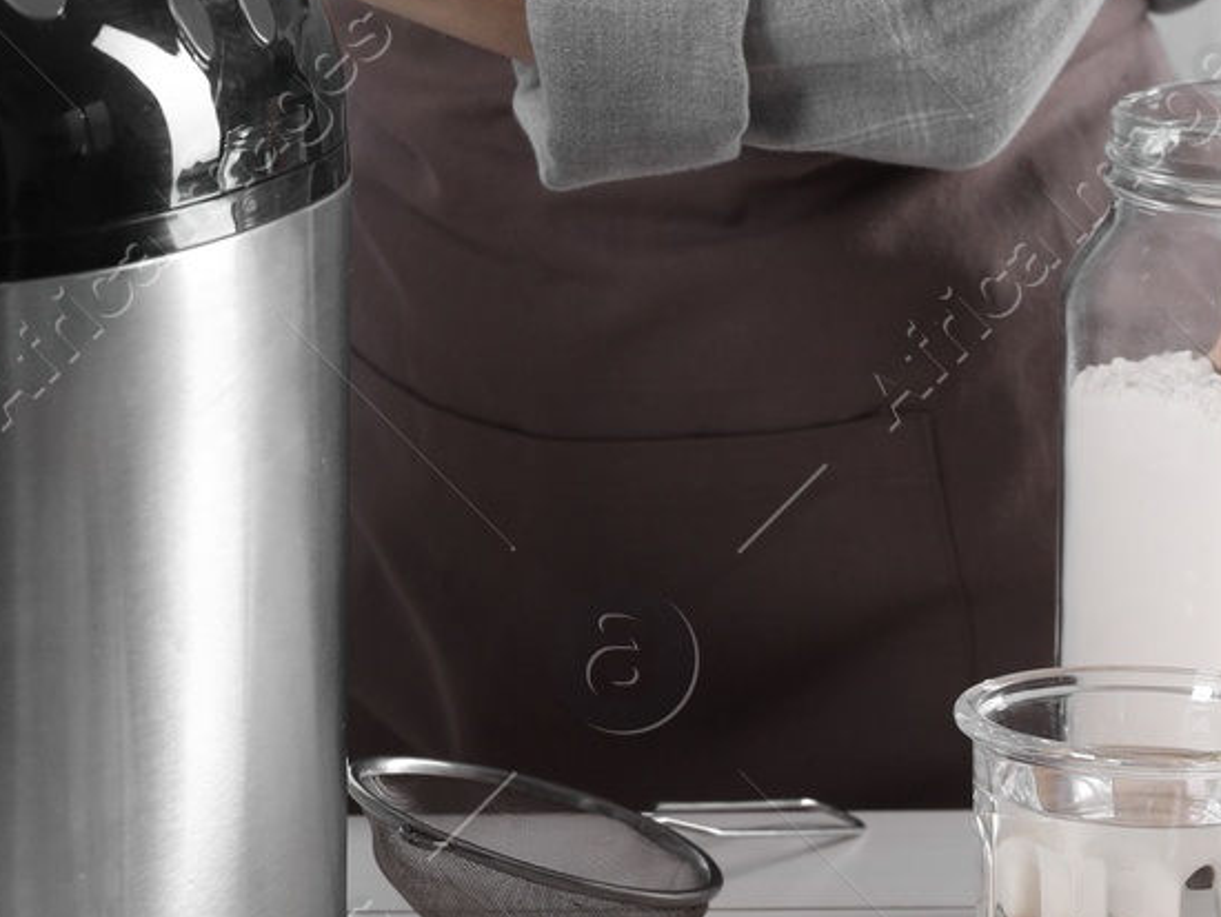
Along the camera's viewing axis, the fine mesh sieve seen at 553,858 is 1.28 metres out.
